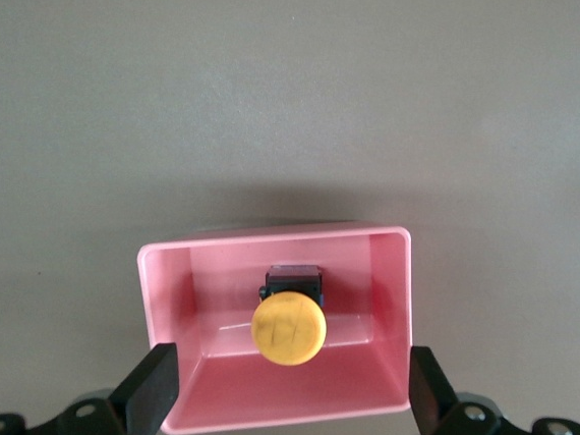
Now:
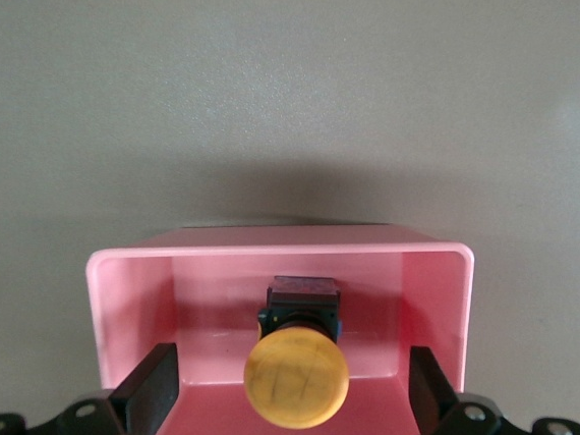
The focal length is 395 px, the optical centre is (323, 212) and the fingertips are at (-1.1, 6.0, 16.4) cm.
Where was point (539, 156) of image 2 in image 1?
[472, 161]
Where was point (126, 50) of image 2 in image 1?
[150, 99]
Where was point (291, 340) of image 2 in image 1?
[283, 300]
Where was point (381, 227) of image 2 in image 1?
[349, 222]
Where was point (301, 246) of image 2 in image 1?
[288, 234]
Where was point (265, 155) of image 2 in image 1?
[258, 172]
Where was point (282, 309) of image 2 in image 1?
[277, 286]
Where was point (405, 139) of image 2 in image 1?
[366, 154]
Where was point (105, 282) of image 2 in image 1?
[149, 270]
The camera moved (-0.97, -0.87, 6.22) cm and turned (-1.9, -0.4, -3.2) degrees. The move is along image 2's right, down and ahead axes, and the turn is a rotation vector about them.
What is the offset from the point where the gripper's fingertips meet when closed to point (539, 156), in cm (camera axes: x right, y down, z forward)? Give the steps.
In image 1: (472, 161)
Lens distortion: small
Corrected for the turn = (472, 161) rotated by (1.9, 0.4, 3.2) degrees = (479, 156)
Disparity in x = 479 - 539 = -60 px
Pixels from centre = 479 - 323 = 156 px
Depth = (focal length * move right - pixels from centre * move ahead) / disparity = (395 * (-0.97) - 156 * 6.22) / (-60) = (-383.15 - 970.32) / (-60) = -1353.47 / (-60) = 22.6 cm
Right of the camera ~ 12.6 cm
Down from the camera ~ -3.2 cm
Offset = (right, down, depth) - fingertips = (12.6, -3.2, 22.6) - (-1.1, 6.0, 16.4) = (13.7, -9.2, 6.2) cm
Would the fingertips close on that exact spot? no
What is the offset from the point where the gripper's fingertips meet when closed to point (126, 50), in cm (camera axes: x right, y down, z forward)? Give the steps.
In image 1: (150, 99)
Lens distortion: small
Corrected for the turn = (150, 99) rotated by (1.9, 0.4, 3.2) degrees = (158, 76)
Disparity in x = 158 - 126 = 32 px
Pixels from centre = 158 - 323 = -165 px
Depth = (focal length * move right - pixels from centre * move ahead) / disparity = (395 * (-0.97) - (-165) * 6.22) / 32 = (-383.15 - (-1026.3)) / 32 = 643.15 / 32 = 20.1 cm
Right of the camera ~ -10.1 cm
Down from the camera ~ -8.4 cm
Offset = (right, down, depth) - fingertips = (-10.1, -8.4, 20.1) - (-1.1, 6.0, 16.4) = (-9.0, -14.4, 3.7) cm
Would the fingertips close on that exact spot? no
